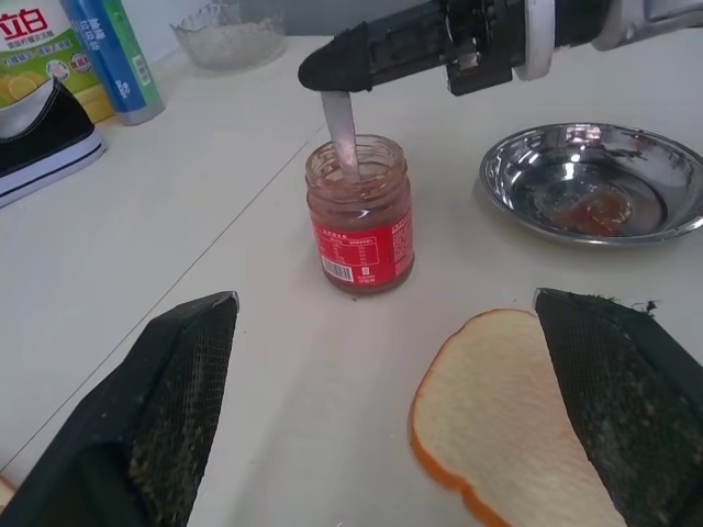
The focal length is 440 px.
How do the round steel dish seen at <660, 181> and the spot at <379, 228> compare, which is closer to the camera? the spot at <379, 228>
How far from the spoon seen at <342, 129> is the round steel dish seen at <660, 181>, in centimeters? 21.7 cm
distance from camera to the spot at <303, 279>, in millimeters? 277 mm
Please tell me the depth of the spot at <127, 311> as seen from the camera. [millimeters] 281 mm
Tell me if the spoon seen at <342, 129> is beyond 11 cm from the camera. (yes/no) yes
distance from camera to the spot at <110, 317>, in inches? 11.0 in
